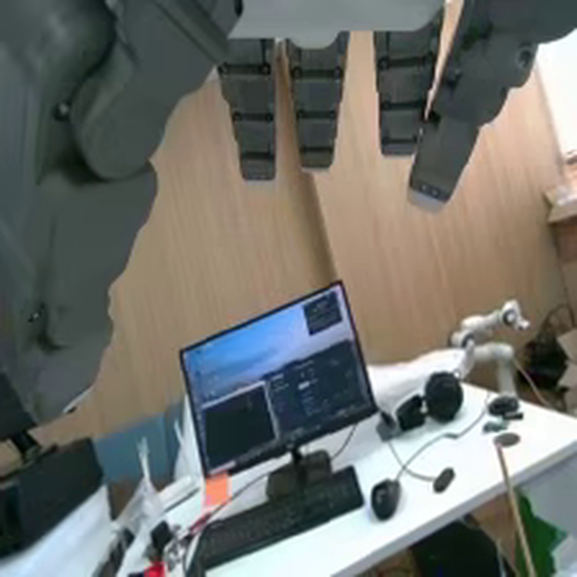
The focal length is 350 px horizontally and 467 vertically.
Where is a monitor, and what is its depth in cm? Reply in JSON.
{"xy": [284, 379], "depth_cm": 107.8}
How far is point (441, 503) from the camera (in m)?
0.743
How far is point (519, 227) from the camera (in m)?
2.962
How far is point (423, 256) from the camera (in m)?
2.762
